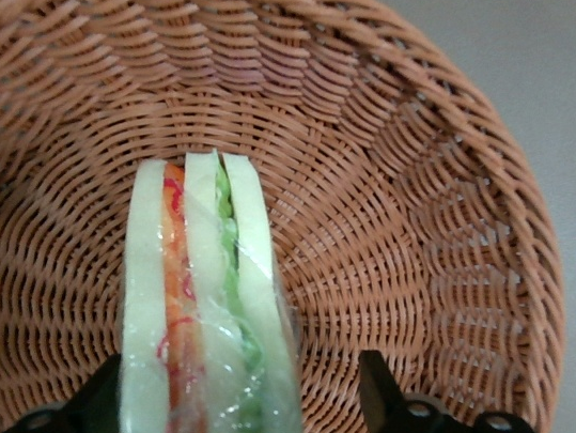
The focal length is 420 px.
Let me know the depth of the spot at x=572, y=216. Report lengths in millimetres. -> 215 millimetres
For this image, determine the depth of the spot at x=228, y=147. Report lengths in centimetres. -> 19.3 centimetres
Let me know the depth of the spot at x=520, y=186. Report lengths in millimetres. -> 153 millimetres
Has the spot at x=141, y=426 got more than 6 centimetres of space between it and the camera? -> yes
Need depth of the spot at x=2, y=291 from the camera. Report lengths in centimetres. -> 19.9 centimetres
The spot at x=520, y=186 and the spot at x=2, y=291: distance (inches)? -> 9.1 inches
